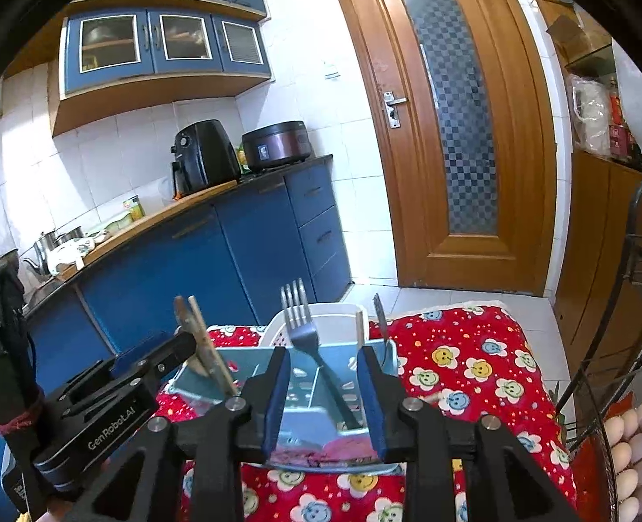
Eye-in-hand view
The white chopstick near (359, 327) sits 17.3 cm from the camera.
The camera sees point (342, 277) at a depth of 152.0 cm.
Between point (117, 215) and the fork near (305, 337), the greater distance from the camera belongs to point (117, 215).
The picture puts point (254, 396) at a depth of 8.0 cm.
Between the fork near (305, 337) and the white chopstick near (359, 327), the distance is 5.6 cm.
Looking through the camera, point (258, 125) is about 141.5 cm away.
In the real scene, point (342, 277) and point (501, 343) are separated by 122.7 cm, point to point.
